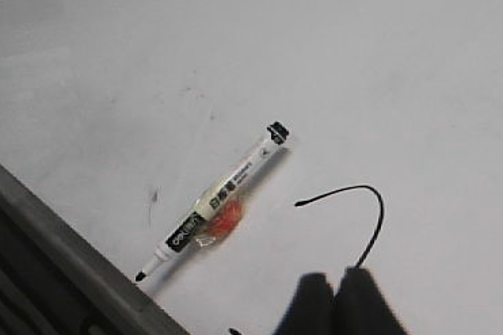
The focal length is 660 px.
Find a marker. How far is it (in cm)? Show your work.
Location: (216, 197)
Edge pixels: (138, 281), (282, 126)
Size in pixels = √((282 - 138)² + (281 - 126)²) = 212 px
Actual size ≈ 13.8 cm
Depth = focal length × actual size / size in pixels = 660 × 13.8 / 212 = 43.0 cm
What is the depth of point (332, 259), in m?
0.387
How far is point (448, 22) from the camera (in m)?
0.441
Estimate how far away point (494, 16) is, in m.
0.422
